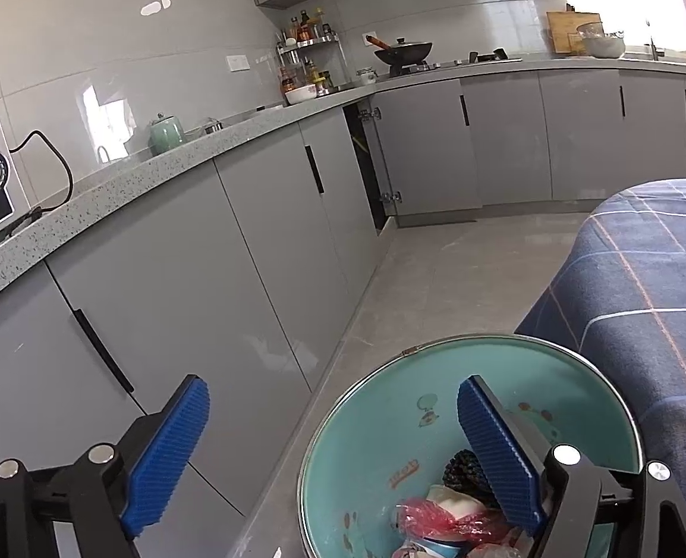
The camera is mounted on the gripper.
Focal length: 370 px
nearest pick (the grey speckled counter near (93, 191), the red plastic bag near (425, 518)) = red plastic bag
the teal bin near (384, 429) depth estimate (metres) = 0.287
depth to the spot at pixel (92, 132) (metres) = 0.906
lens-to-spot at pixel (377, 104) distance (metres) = 1.639
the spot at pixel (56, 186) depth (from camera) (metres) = 0.806
